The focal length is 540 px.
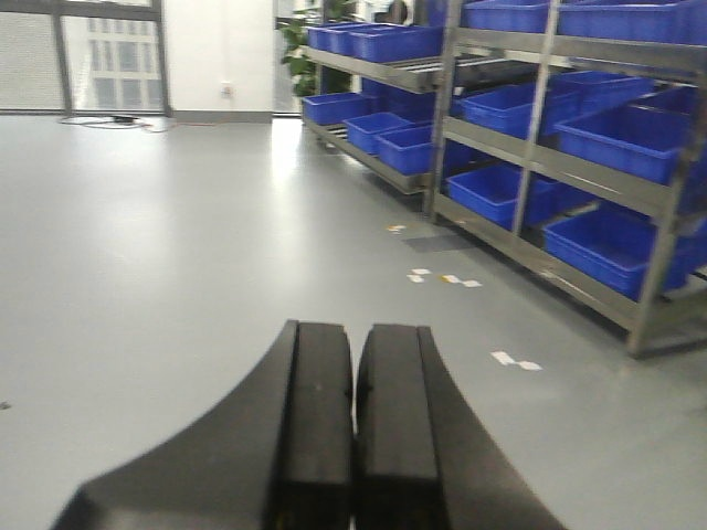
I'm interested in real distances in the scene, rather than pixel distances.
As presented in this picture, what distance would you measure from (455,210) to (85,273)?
160.2cm

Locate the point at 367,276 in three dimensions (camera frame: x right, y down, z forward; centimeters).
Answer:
(11.0, 14.3, 218.5)

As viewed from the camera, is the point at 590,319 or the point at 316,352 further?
the point at 590,319

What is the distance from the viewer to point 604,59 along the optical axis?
1.776 meters

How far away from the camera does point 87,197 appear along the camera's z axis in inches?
111.76

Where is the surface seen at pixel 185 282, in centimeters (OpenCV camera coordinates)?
(-58.5, 15.6, 208.0)

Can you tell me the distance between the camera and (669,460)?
138.0cm

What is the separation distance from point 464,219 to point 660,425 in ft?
3.977

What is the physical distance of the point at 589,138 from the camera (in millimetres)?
1868

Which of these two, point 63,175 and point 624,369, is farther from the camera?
point 63,175

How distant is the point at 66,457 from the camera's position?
1303 millimetres

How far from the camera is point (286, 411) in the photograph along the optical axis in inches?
3.51

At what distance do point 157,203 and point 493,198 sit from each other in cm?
167.5

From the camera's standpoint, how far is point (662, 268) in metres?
1.703

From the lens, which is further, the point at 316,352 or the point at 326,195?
the point at 326,195

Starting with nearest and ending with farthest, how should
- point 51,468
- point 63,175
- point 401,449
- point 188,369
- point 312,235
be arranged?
point 401,449 < point 51,468 < point 188,369 < point 312,235 < point 63,175

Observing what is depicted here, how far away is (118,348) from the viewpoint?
1.698m

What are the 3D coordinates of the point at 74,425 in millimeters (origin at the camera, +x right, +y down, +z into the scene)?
(-668, 467, 1397)

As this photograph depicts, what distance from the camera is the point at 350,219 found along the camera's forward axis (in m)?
2.730

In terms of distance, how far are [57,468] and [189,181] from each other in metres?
2.066

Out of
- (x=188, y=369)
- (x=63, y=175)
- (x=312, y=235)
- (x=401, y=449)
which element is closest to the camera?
(x=401, y=449)

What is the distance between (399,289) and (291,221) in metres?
0.794

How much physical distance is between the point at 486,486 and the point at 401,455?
1.2 centimetres
